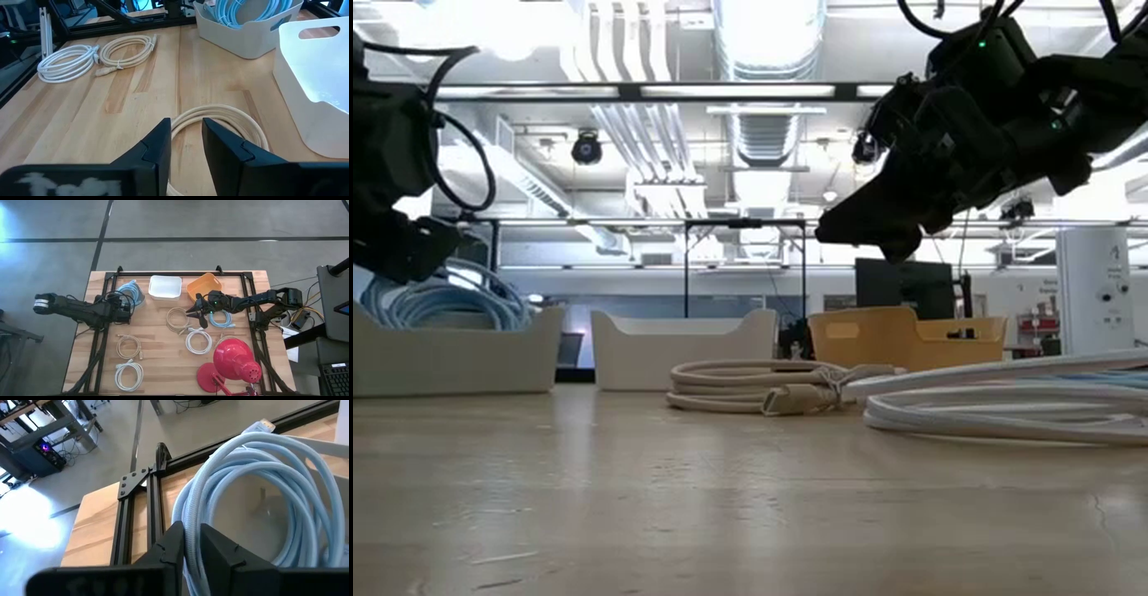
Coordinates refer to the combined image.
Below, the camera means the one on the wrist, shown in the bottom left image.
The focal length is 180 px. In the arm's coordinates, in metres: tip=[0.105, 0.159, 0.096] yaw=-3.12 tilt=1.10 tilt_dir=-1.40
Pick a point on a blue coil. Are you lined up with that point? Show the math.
Blue coil: pixel (191, 522)
Where the gripper would land if it went straight down: (192, 530)
Gap right in the image ≈ 0.001 m
Gap up in the image ≈ 0.002 m
Image right, in the arm's axes = (cos(yaw), sin(yaw)) = (cos(-3.12), sin(-3.12)) = (-1.000, -0.022)
Image up, in the arm's axes = (-sin(yaw), cos(yaw)) = (0.022, -1.000)
Move = gap right × image right + gap up × image up = 0.001 × (-1.000, -0.022) + 0.002 × (0.022, -1.000) = (-0.001, -0.002) m
New position = tip + move = (0.105, 0.159) + (-0.001, -0.002) = (0.104, 0.157) m
Distance to move = √((-0.001)² + (-0.002)²) = 0.002 m
Lined up (within 0.02 m)? 0.002 < 0.02, so yes
